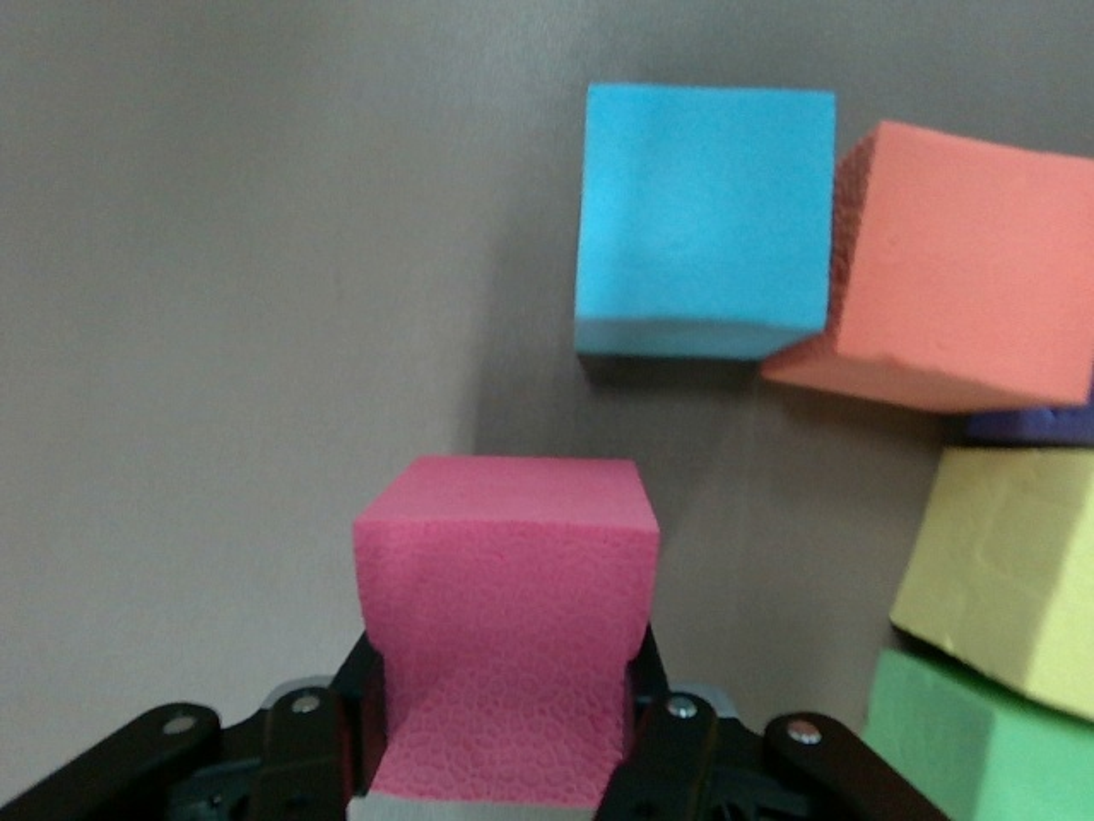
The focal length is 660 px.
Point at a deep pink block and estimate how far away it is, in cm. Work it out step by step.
Location: (506, 568)
Opposite edges: (366, 626), (642, 635)
Apparent size = √((642 - 366)² + (635 - 626)²) = 276 px
Actual size ≈ 5.3 cm
Depth = focal length · actual size / apparent size = 660 · 5.3 / 276 = 12.7 cm
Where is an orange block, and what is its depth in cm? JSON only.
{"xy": [963, 286], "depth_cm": 15.9}
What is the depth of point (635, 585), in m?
0.123
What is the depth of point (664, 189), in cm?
16.1
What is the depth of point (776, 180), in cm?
16.0
